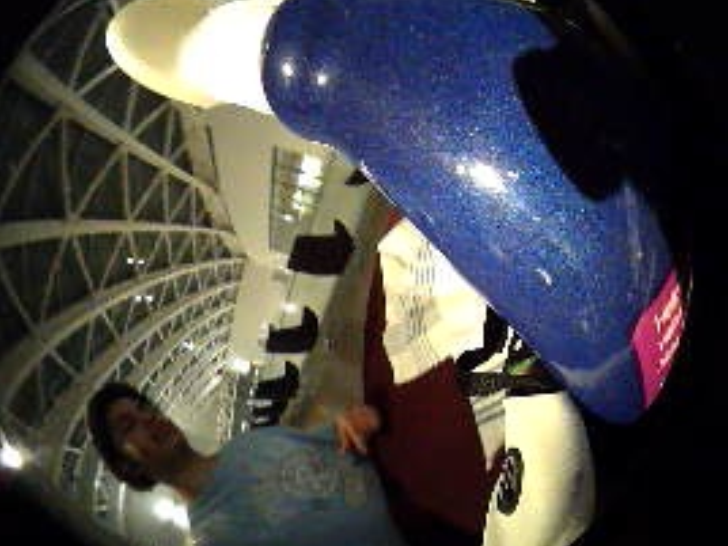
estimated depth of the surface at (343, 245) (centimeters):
244.5
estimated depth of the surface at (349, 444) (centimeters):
32.0
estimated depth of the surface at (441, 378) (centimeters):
26.9
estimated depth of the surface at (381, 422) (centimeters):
35.3
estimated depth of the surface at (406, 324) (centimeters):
36.9
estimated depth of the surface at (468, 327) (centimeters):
23.7
